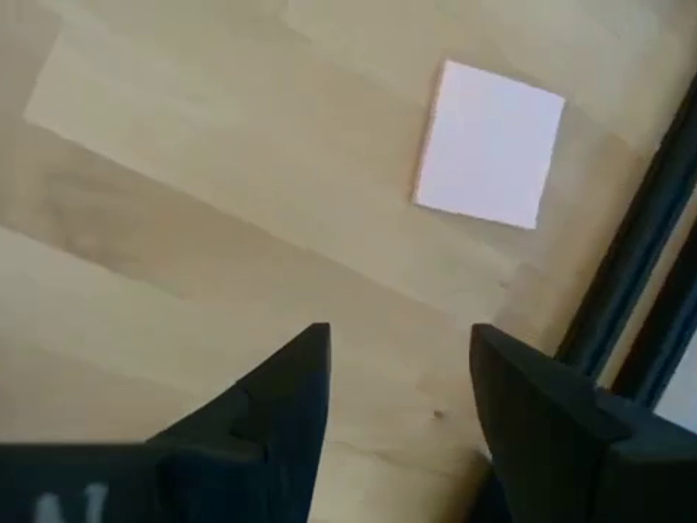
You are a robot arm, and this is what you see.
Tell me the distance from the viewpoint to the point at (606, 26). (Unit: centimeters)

25.9 cm

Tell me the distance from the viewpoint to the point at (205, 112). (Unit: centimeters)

22.2 cm

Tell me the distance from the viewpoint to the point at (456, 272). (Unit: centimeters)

26.7 cm

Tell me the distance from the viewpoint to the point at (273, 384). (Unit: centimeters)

7.2 cm

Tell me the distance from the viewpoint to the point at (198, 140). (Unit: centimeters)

22.4 cm

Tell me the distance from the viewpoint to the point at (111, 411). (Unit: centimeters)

23.9 cm

